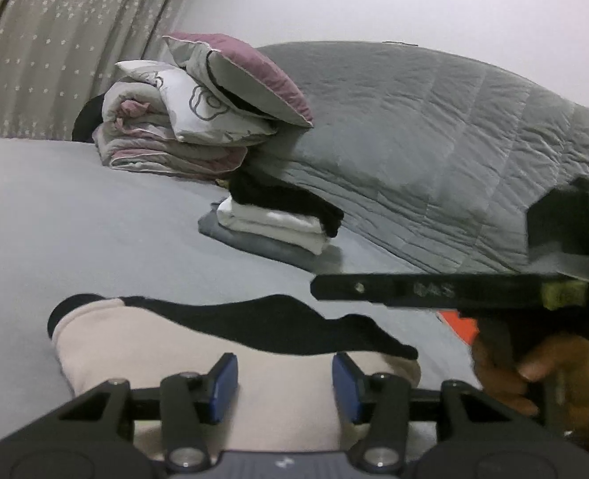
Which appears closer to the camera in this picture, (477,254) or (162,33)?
(477,254)

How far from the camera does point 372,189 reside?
818mm

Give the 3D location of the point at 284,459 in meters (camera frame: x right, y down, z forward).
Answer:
(-0.002, 0.043, 0.056)

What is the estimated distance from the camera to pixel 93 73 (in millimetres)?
1714

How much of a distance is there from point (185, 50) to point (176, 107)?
0.31 meters

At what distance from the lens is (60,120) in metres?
1.69

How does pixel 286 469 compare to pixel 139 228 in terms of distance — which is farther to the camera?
pixel 139 228

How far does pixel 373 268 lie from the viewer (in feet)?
2.03

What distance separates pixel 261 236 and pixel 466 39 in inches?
35.91

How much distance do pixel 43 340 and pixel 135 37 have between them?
2384 millimetres

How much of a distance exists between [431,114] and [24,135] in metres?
2.23

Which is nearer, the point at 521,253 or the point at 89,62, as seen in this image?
the point at 521,253

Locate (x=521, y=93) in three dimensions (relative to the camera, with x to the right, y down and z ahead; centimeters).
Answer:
(57.3, -39.2, 63.9)

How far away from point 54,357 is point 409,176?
76.7cm

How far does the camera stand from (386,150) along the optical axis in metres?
0.82

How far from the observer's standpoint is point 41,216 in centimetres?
36.0

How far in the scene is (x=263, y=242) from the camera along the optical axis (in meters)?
0.51

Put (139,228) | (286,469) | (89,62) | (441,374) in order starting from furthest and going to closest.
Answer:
(89,62), (139,228), (441,374), (286,469)

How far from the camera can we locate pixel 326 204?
1.611ft

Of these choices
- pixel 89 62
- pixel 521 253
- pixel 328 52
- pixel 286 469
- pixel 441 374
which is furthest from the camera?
pixel 89 62

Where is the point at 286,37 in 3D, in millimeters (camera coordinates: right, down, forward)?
(-27, -904, 1280)

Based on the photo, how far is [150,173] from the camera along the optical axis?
0.89 m

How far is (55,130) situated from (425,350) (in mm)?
2329
